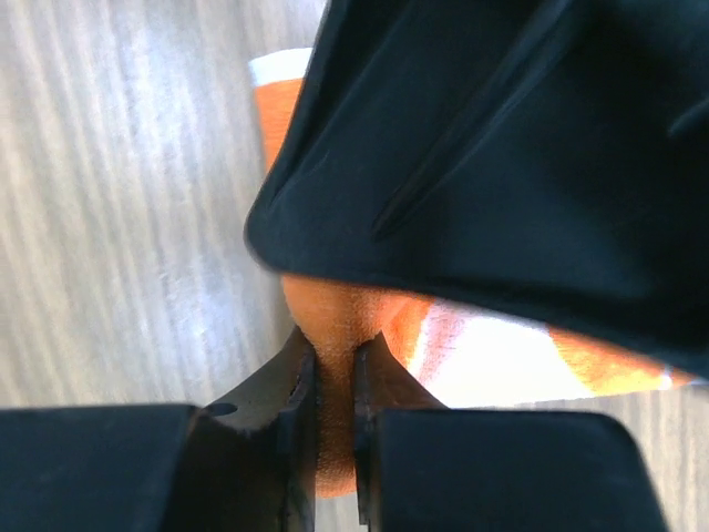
**At what distance from the camera does pixel (281, 324) appear?**
15.9 centimetres

**Determine whether pixel (378, 335) is positioned farther from the camera than pixel (305, 481).**
yes

**What's the depth to pixel (495, 205)?**
6.9 centimetres

**Answer this for the image: pixel (162, 304) closer to the camera than pixel (321, 423)?**
no

**Is pixel (20, 62) out past 7 centimetres from the camera?**
yes

**Next, the distance between pixel (378, 335) and pixel (321, 423).**
2.8 centimetres

